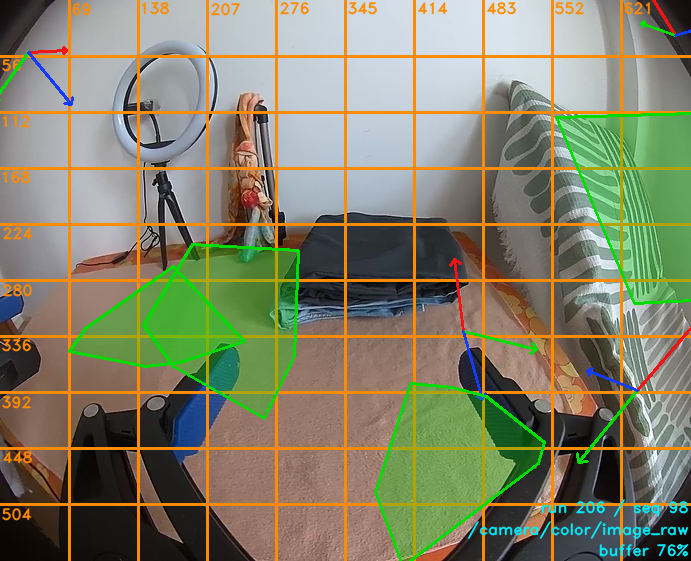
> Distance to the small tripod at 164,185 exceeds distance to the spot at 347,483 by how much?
How much farther the small tripod at 164,185 is than the spot at 347,483 from the camera: 9.3 inches.
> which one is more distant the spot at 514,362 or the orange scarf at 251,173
Between the orange scarf at 251,173 and the spot at 514,362, the one that lies farther from the camera is the orange scarf at 251,173.
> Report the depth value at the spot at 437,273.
Along the camera's viewing axis, the spot at 437,273 is 12.3 inches out.
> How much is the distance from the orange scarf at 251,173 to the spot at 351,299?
The 3D distance between the orange scarf at 251,173 and the spot at 351,299 comes to 11.1 inches.
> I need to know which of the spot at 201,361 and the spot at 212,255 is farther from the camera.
Of the spot at 201,361 and the spot at 212,255, the more distant from the viewpoint is the spot at 212,255.
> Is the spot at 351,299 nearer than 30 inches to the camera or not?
yes
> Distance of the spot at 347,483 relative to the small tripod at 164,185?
The vector from the small tripod at 164,185 to the spot at 347,483 has a length of 22.8 inches.
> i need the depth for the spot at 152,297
The distance from the camera to the spot at 152,297 is 16.2 inches.
